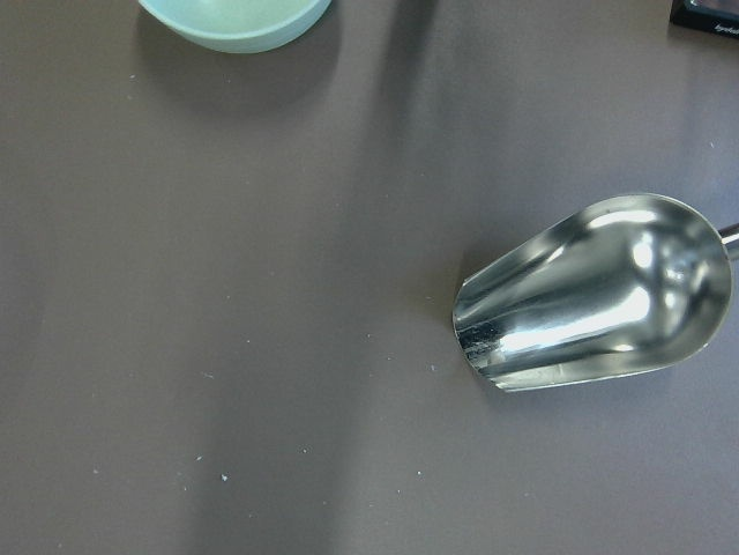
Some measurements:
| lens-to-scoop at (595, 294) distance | 30.3 centimeters |
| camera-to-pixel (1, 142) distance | 34.6 centimeters |
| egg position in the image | Not found |
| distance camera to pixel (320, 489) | 32.2 centimeters |
